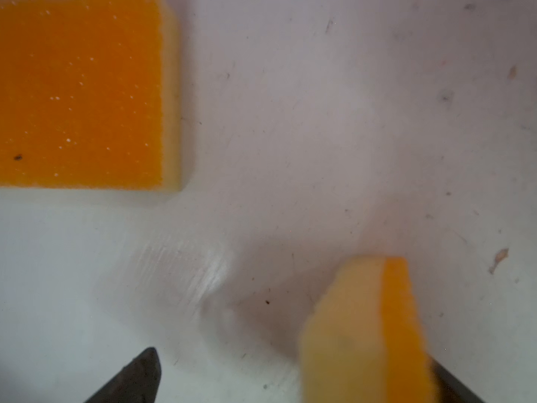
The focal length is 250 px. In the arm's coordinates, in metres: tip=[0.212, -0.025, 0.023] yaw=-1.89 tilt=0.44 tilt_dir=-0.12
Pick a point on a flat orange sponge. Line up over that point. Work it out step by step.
Flat orange sponge: pixel (40, 93)
Spot straight below the gripper: (282, 340)
Gap right in the picture: about -0.095 m
Gap up in the picture: about 0.098 m
Picture right, in the arm's axes = (cos(yaw), sin(yaw)) = (cos(-1.89), sin(-1.89)) = (-0.314, -0.949)
Picture up, in the arm's axes = (-sin(yaw), cos(yaw)) = (0.949, -0.314)
Move = gap right * picture right + gap up * picture up = -0.095 * (-0.314, -0.949) + 0.098 * (0.949, -0.314) = (0.123, 0.059) m
Target = tip + move = (0.212, -0.025) + (0.123, 0.059) = (0.335, 0.034) m
Distance to move = sqrt(0.123^2 + 0.059^2) = 0.136 m
Lined up to begin with (within 0.02 m)? 0.136 >= 0.02, so no
